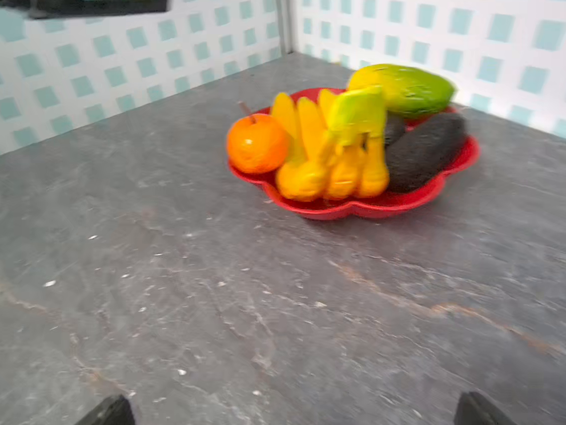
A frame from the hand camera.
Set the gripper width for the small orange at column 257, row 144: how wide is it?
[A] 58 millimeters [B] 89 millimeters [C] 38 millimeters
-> [A]
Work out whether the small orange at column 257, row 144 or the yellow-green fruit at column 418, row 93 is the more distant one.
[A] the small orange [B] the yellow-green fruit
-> [B]
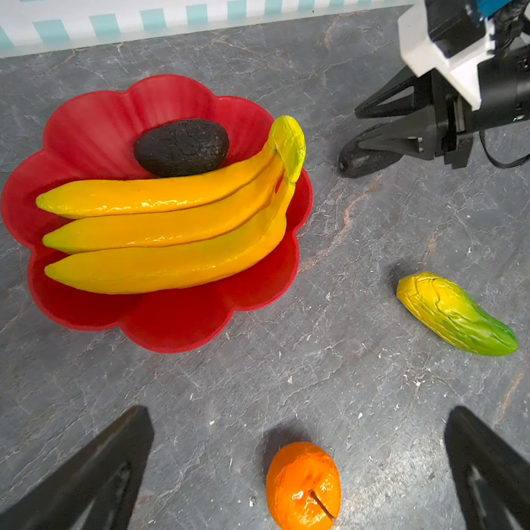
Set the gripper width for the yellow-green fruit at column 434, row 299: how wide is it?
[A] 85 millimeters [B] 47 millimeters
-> [B]
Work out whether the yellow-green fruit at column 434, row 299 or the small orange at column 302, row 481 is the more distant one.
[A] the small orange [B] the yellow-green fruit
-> [B]
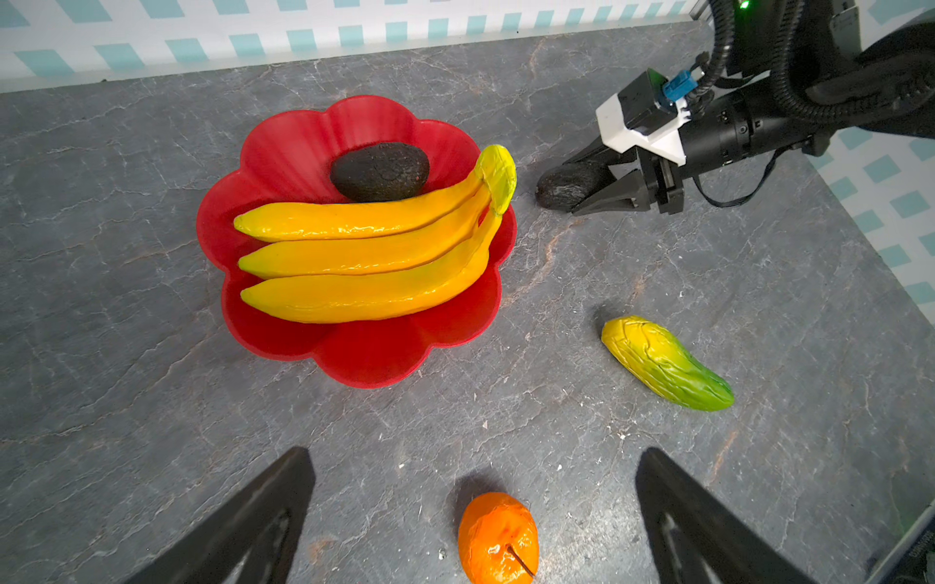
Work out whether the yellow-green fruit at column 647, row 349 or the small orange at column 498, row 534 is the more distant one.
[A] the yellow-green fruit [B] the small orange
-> [A]
